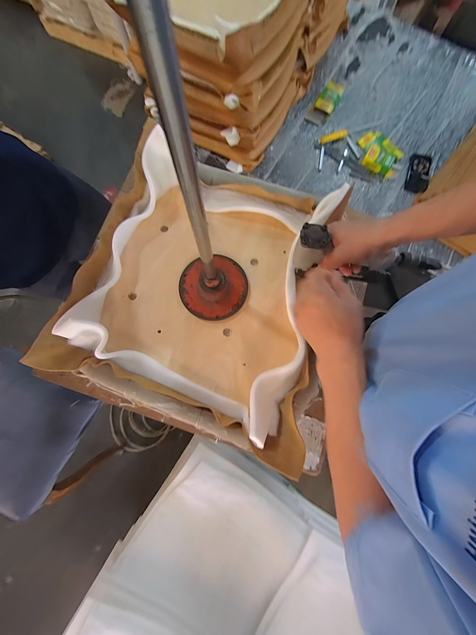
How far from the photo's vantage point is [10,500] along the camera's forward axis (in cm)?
77.8

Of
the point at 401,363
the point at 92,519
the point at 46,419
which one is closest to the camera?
the point at 401,363

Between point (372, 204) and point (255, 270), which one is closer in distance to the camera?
point (255, 270)

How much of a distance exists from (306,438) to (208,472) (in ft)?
2.063

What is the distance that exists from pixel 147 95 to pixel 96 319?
90.1cm

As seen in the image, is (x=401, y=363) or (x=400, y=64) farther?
(x=400, y=64)

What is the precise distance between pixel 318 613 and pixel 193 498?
2.750 feet

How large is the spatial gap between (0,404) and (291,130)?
1530 millimetres

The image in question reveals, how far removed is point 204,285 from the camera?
0.478m

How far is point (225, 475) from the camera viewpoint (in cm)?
96.8

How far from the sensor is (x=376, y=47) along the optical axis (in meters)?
1.103

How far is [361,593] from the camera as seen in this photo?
0.760 feet

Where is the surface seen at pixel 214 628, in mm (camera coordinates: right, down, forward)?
(-88, 1153, 896)

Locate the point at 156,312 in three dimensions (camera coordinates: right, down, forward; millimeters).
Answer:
(-175, -10, 518)

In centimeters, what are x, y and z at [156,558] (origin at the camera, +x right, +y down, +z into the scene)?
(-31.9, 93.9, 94.1)

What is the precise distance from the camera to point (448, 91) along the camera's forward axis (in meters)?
1.061

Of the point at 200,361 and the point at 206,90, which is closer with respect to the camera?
the point at 200,361

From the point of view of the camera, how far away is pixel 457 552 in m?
0.149

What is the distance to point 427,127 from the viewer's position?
1006 mm

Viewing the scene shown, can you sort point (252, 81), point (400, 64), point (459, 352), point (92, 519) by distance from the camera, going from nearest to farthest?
point (459, 352), point (252, 81), point (400, 64), point (92, 519)

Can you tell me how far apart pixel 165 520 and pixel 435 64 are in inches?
87.99

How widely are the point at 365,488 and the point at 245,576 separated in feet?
3.395

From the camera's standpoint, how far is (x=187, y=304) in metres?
0.512
